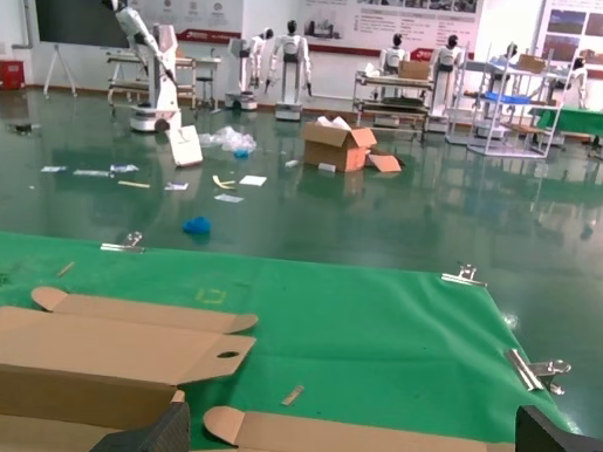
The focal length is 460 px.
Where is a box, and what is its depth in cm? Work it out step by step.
Position in the image: (337, 146)
Edge pixels: (304, 145), (365, 151)
Apparent span = √((365 − 304)² + (151 − 145)²) = 61 px
Real span ≈ 60.4 cm
Depth = focal length × real span / apparent span = 460 × 60.4 / 61 = 455.5 cm
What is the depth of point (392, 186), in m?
4.093
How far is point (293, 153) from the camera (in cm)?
499.2
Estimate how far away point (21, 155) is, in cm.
391.9
